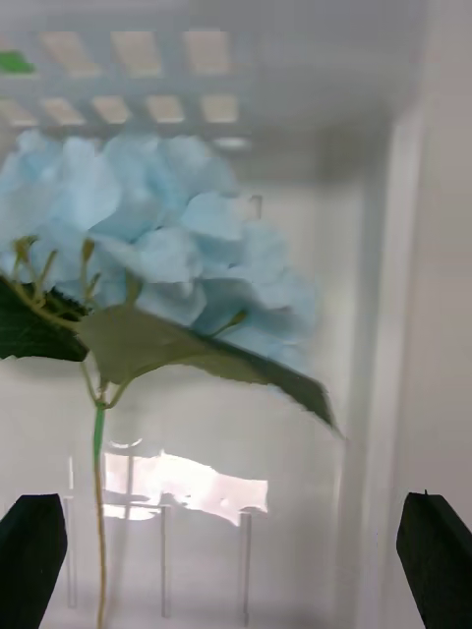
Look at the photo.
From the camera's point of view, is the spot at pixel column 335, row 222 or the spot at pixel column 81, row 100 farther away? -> Looks like the spot at pixel column 335, row 222.
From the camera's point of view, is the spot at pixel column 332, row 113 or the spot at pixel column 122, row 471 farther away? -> Looks like the spot at pixel column 122, row 471.
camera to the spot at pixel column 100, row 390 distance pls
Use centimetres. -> Approximately 20.7 cm.
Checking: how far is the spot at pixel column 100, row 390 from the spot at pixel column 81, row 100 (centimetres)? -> ~13.9 cm
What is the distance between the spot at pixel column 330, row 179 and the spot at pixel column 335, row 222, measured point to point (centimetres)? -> It comes to 2.3 cm.
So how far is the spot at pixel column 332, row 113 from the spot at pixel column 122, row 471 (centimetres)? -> I'd say 22.8 cm.
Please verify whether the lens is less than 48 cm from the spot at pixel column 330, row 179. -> yep
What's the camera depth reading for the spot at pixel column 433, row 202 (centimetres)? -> About 20.4 cm from the camera.
